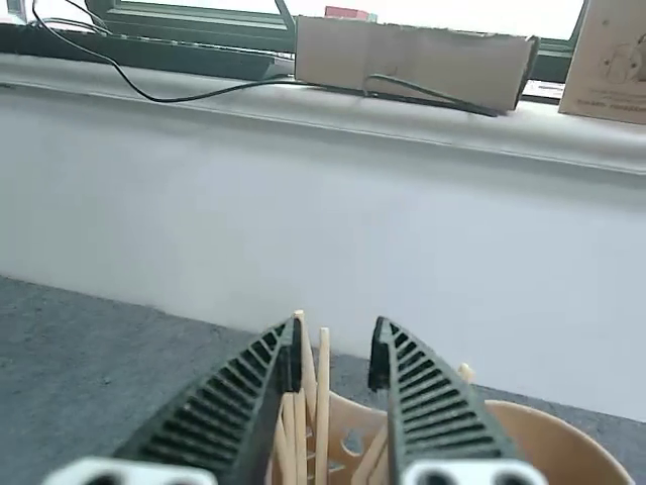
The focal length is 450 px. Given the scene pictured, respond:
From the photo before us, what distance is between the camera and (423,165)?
15.70 inches

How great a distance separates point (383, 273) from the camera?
1.486 feet

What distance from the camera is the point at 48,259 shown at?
1.860 ft

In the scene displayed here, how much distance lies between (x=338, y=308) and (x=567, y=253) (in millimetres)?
224

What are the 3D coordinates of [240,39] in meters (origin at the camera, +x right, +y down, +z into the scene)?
(-0.158, -0.342, 0.769)

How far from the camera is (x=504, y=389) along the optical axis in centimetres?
46.4

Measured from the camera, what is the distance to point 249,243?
48.2 centimetres

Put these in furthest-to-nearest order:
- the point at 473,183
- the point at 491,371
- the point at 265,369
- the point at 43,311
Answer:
1. the point at 43,311
2. the point at 491,371
3. the point at 473,183
4. the point at 265,369

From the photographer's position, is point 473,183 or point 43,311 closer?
point 473,183

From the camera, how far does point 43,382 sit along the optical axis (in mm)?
419

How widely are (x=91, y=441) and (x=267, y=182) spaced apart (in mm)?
267

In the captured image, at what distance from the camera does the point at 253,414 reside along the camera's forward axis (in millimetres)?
91

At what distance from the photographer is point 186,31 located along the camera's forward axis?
789 mm

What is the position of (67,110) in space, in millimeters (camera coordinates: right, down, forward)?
(-279, -138, 475)

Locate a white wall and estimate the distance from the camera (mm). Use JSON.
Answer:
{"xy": [323, 202], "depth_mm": 441}

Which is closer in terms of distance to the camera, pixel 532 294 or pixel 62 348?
pixel 532 294

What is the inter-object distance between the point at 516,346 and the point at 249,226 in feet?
0.955

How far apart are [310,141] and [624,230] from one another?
0.276 m
